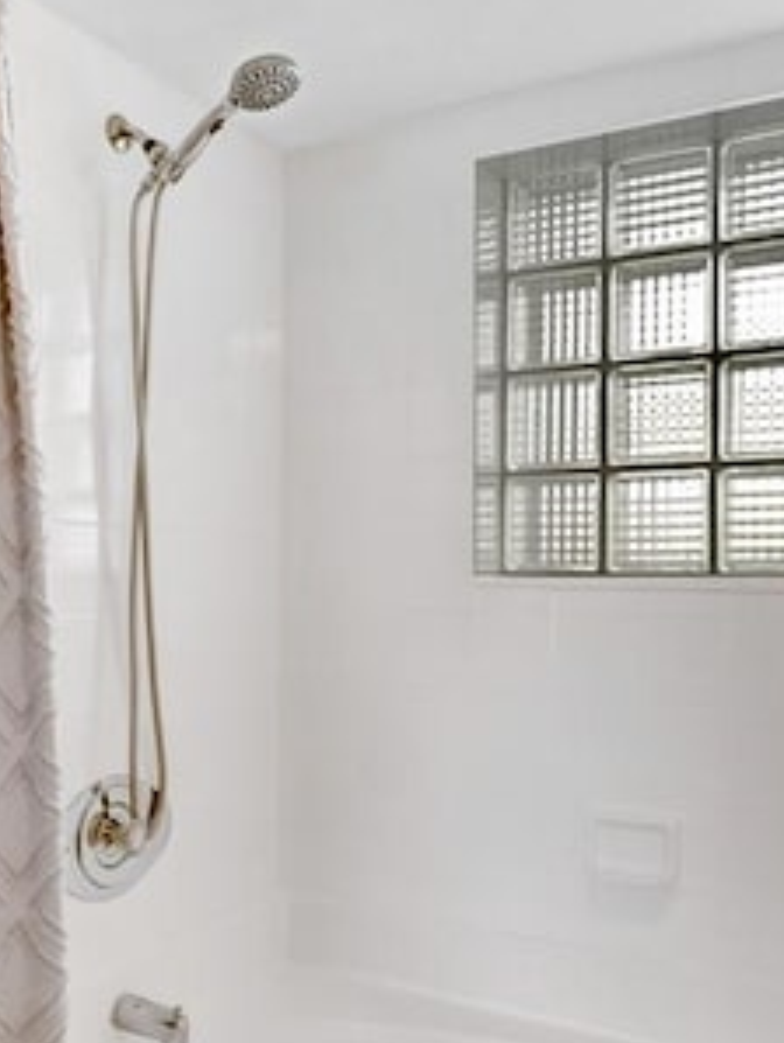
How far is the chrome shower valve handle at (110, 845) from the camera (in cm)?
191.4
